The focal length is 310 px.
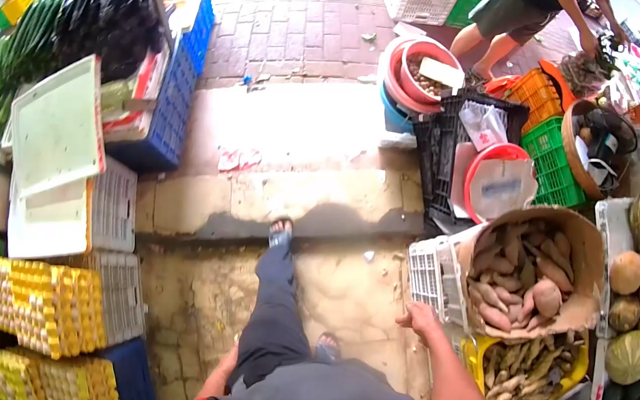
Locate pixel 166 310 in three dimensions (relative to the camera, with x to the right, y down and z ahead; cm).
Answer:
(-75.7, 52.3, 129.3)

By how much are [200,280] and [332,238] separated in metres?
0.648

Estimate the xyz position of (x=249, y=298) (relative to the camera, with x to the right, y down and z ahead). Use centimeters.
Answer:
(-32.4, 44.1, 132.3)

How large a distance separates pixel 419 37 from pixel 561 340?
4.742 feet

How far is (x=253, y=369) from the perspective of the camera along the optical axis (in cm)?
53.7

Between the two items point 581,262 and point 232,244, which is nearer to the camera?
point 581,262

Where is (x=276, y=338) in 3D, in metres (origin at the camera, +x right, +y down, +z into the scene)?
(-0.102, 0.307, 0.635)

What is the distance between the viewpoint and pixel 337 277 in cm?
136.1

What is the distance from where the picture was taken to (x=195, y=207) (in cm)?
133.0

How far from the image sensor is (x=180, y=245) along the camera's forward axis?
1323 mm

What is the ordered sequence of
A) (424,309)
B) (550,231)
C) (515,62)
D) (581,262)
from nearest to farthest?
(424,309) → (581,262) → (550,231) → (515,62)

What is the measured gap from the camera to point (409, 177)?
55.62 inches

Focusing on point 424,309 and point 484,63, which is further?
point 484,63

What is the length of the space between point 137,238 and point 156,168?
1.154 feet

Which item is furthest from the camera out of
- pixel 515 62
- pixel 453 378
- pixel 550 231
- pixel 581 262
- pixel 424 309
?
pixel 515 62

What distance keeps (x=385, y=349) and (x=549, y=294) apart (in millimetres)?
798

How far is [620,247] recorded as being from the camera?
62.1 cm

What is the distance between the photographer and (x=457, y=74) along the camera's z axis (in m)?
1.205

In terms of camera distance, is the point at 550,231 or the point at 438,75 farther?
the point at 438,75

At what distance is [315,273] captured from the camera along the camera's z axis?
136.6cm

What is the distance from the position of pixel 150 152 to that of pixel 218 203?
410 mm

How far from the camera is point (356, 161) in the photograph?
142.3 cm

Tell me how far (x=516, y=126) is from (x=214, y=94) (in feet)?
4.939
